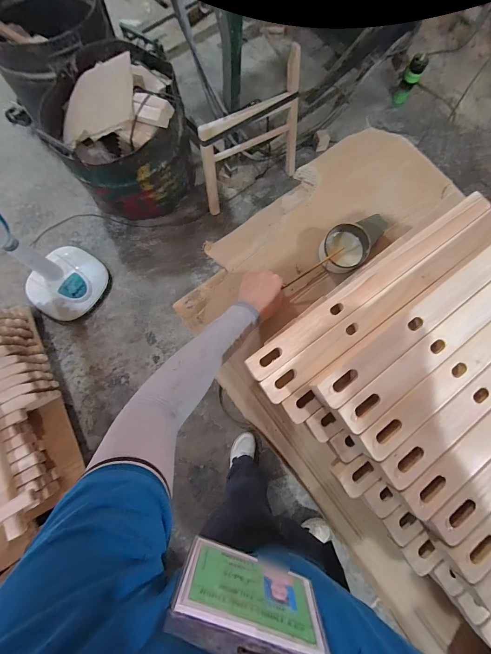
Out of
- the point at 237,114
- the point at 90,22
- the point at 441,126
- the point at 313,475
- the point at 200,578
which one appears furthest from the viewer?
the point at 441,126

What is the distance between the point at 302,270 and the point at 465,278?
0.266 meters

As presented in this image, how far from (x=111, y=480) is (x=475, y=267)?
446 mm

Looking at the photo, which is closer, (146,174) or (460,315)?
(460,315)

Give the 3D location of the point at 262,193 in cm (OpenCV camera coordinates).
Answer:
(8.7, -70.6, 149.0)

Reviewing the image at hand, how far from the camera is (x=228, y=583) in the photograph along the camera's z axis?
193 mm

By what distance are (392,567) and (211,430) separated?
897 mm

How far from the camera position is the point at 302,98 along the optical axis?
1.441m

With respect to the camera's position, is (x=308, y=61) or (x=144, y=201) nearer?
(x=144, y=201)

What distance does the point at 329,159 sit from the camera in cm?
67.0

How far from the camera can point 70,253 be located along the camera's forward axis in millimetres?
1360

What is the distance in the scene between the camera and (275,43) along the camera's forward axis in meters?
1.677

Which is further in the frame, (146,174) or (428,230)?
(146,174)

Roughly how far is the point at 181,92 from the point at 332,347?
203.7 cm

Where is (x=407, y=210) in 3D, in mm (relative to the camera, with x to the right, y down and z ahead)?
(338, -244, 588)

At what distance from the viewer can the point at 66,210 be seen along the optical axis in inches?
55.96

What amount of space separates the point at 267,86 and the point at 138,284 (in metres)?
1.525

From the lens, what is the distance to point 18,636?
0.123 meters

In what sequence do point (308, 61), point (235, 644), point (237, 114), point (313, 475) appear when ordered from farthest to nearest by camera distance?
point (308, 61) → point (237, 114) → point (313, 475) → point (235, 644)

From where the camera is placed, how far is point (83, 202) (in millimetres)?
1428

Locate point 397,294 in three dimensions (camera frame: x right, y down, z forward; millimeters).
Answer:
(206, -44, 380)

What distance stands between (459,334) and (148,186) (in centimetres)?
128.1

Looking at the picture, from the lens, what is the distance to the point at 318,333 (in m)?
0.365
